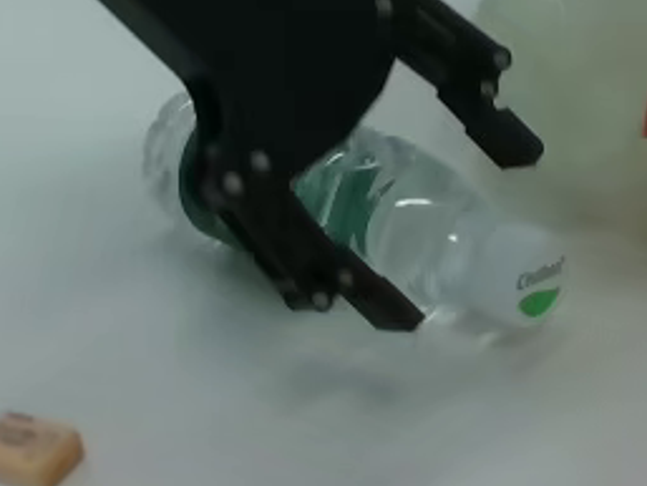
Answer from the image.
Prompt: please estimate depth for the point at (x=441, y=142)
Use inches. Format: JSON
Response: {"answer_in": 25.6}

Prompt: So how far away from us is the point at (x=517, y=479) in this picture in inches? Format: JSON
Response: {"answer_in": 18.5}

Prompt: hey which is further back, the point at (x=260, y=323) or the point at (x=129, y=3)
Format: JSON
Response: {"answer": "point at (x=260, y=323)"}

